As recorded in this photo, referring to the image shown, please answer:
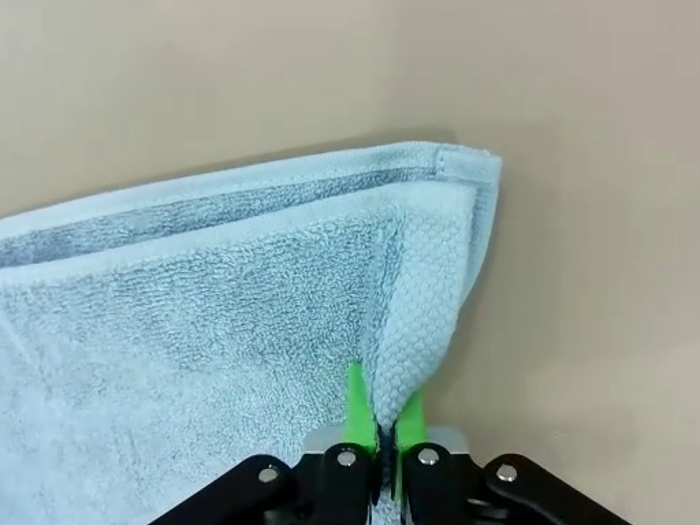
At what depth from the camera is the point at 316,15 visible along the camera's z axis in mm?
134

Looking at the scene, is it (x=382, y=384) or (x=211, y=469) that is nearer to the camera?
(x=382, y=384)

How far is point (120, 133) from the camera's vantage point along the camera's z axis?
0.491 feet

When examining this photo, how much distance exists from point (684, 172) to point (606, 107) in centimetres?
3.5

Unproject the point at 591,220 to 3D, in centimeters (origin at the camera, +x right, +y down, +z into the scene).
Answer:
(7.4, -1.3, 13.9)

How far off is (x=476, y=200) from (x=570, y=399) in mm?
83

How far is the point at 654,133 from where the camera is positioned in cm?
13.0

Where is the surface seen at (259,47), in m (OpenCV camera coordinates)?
(-0.028, -0.065, 0.138)

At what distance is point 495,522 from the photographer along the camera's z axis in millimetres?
91

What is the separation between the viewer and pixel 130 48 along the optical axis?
0.467ft

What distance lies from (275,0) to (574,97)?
94mm

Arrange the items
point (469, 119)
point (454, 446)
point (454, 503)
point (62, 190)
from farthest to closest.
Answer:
point (62, 190)
point (469, 119)
point (454, 446)
point (454, 503)

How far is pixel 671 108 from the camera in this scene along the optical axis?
0.13 metres

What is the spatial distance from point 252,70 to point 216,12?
0.91 inches

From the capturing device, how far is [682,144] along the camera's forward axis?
129mm

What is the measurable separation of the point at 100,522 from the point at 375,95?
202 millimetres

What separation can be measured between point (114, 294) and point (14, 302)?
49 mm

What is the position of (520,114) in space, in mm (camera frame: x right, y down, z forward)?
(49, -43, 134)

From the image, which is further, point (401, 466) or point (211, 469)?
point (211, 469)

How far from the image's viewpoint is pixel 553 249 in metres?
0.14

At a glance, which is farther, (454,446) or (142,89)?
(142,89)

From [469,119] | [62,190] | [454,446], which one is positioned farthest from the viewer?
[62,190]

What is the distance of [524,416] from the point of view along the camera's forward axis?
15.9 centimetres
